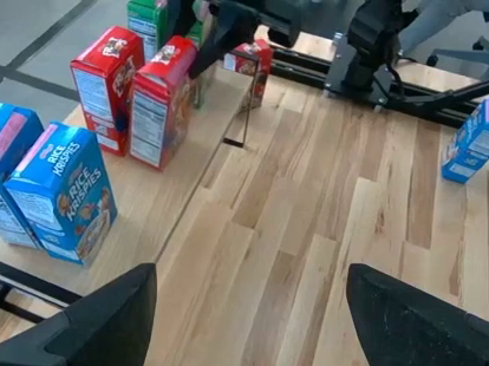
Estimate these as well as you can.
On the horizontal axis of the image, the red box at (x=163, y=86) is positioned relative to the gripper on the left.
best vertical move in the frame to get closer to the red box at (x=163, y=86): up
